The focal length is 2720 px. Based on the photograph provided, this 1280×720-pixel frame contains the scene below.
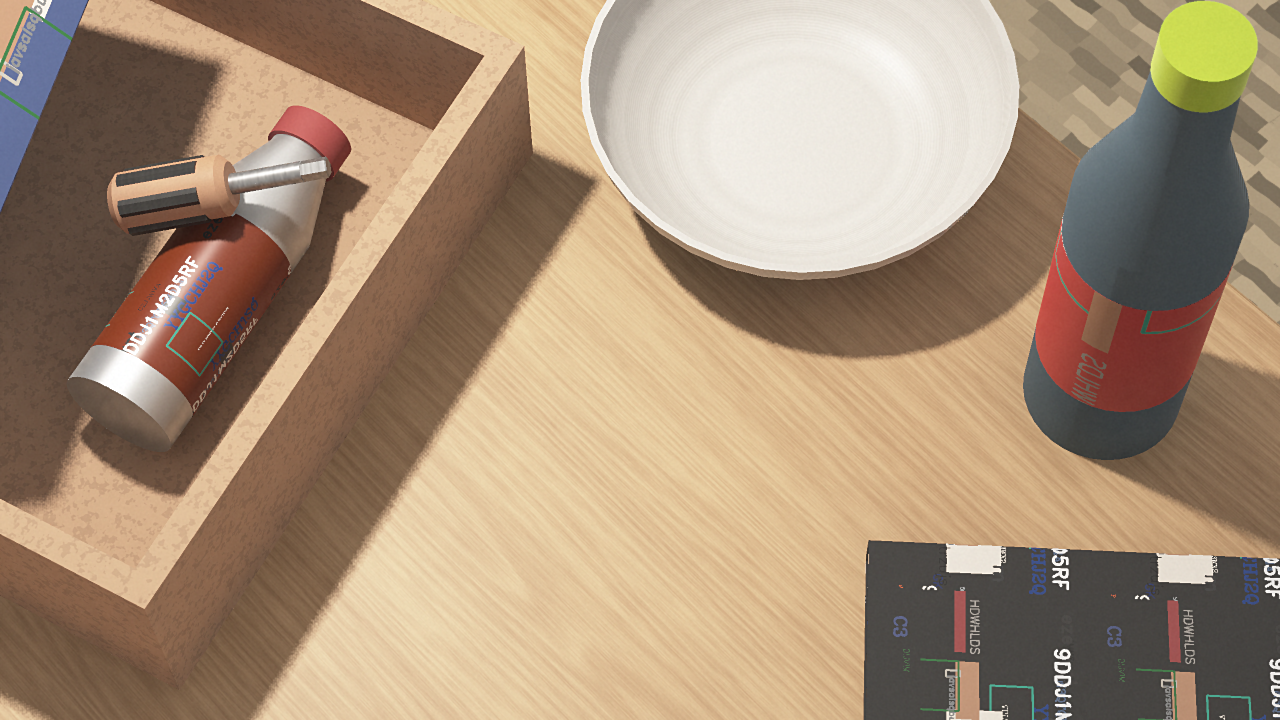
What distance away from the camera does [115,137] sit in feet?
3.577

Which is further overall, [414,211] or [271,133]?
[271,133]

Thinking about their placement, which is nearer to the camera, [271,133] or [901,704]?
[901,704]

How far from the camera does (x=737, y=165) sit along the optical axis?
1080mm

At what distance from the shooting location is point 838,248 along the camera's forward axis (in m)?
1.055

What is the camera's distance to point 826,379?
1.039 m

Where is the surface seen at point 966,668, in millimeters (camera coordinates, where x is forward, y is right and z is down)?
(966, 116, 110)

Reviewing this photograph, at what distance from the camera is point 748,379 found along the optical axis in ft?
3.410

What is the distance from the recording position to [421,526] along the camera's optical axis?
1011mm

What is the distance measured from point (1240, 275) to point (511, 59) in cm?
95.9

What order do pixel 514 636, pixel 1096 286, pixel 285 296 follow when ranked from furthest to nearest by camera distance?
pixel 285 296, pixel 514 636, pixel 1096 286

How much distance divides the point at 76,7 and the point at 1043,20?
1.108 m

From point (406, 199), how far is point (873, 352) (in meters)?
0.191

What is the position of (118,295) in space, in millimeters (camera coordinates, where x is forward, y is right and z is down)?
(1056, -203, -25)

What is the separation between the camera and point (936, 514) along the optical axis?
1.012 m

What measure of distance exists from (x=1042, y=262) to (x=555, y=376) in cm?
19.6

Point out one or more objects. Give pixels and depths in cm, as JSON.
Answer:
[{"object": "bowl", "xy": [800, 124], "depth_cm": 108.9}]

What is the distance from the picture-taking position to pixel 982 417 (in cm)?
103.1
